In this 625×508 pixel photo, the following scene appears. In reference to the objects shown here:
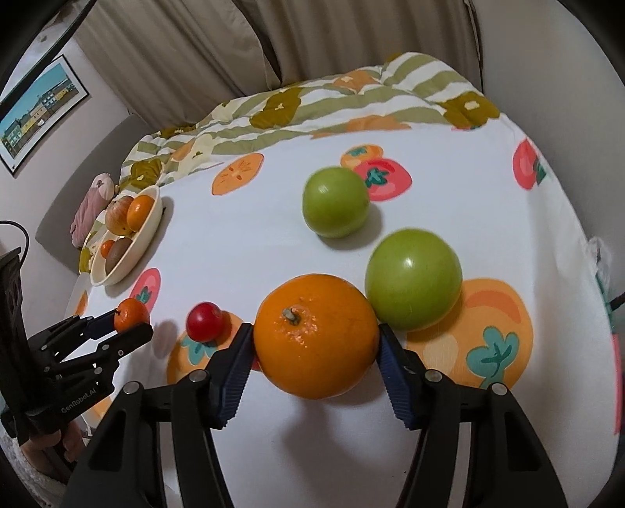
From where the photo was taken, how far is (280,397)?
14.0cm

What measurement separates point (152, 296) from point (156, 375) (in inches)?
3.91

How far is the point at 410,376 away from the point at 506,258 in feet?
0.421

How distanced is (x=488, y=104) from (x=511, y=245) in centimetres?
64.9

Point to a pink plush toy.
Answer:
(92,203)

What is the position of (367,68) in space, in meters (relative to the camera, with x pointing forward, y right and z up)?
(0.809, 0.253, 0.926)

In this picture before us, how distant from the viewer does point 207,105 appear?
1159 millimetres

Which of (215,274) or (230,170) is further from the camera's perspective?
(230,170)

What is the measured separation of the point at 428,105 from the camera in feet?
1.637

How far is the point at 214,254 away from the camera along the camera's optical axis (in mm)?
229

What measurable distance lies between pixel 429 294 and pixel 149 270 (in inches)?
12.45

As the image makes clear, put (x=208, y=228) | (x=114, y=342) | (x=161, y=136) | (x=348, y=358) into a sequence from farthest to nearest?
1. (x=161, y=136)
2. (x=208, y=228)
3. (x=114, y=342)
4. (x=348, y=358)

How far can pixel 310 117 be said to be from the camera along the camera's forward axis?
667 mm

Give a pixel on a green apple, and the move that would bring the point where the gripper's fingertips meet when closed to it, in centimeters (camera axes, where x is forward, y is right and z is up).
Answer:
(414,279), offset (-2.5, 4.6, 3.1)

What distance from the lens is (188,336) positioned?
189 millimetres

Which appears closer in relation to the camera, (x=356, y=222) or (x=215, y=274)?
(x=356, y=222)

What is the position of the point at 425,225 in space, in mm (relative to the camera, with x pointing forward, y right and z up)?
(168, 86, 32)

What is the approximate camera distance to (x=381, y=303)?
0.117 meters

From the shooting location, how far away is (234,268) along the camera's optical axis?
0.211m
